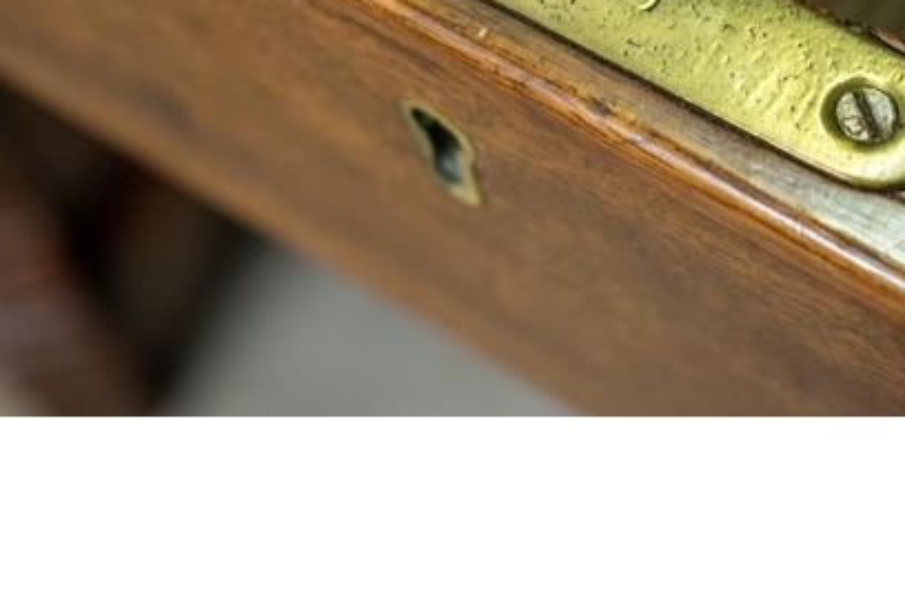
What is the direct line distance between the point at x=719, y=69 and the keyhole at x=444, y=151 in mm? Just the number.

37

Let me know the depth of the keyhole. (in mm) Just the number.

209

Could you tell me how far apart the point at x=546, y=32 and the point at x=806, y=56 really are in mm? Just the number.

21

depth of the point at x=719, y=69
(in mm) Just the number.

182

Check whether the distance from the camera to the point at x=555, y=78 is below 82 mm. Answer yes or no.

No

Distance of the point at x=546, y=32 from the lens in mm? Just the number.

184

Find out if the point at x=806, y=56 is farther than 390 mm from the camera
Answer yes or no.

No

